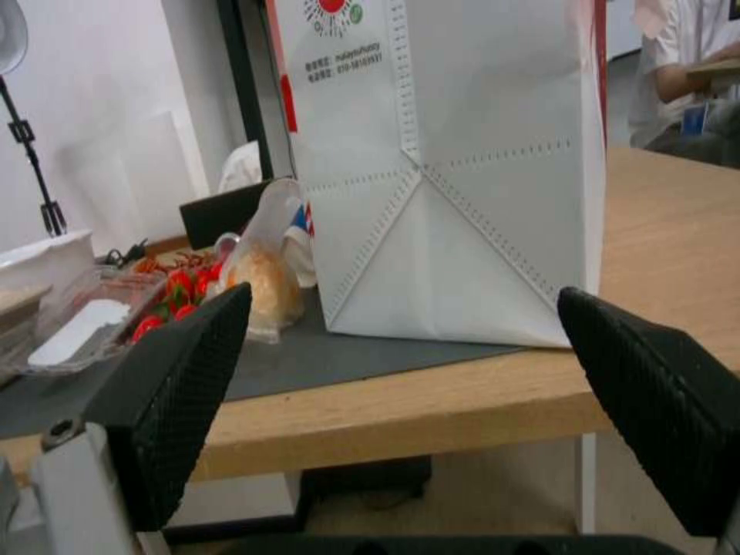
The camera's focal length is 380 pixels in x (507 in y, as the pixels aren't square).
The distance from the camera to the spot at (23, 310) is 38.4 cm.
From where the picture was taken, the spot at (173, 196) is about 84.5 cm away.
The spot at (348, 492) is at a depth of 116.3 cm.
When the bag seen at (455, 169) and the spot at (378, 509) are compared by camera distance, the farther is the spot at (378, 509).
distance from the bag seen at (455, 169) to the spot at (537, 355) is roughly 9.1 cm
